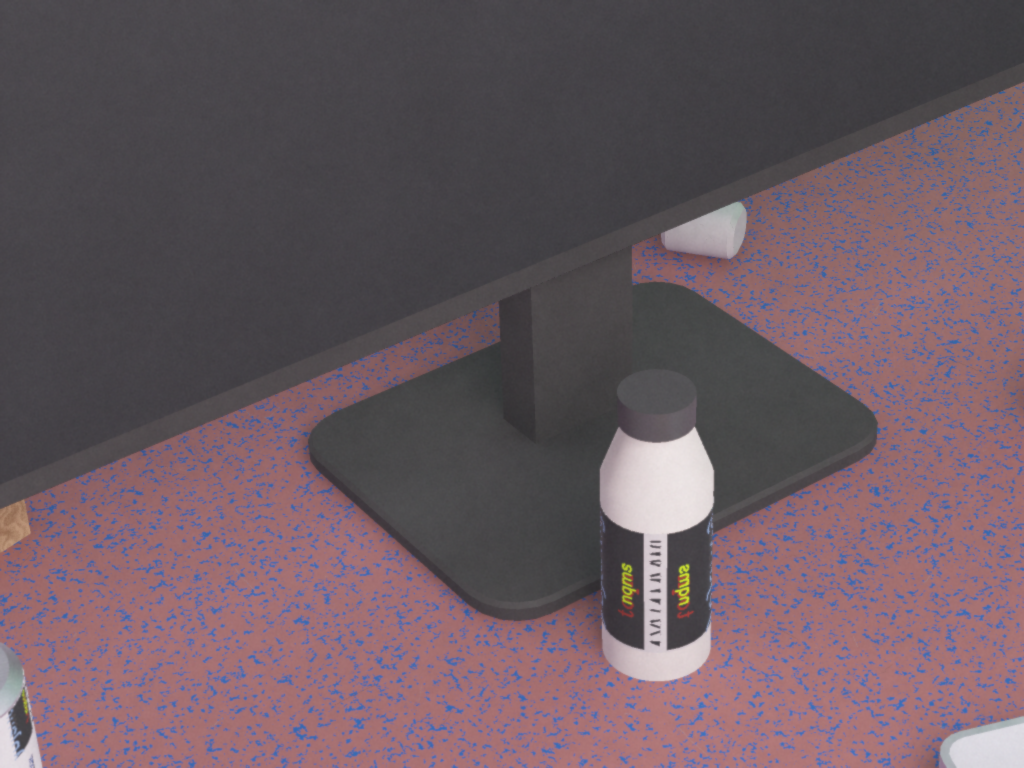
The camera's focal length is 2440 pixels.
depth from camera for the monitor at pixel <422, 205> 97.1 cm
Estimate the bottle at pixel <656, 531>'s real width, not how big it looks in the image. 4.3 cm
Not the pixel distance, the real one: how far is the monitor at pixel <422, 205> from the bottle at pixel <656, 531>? 16.2 cm
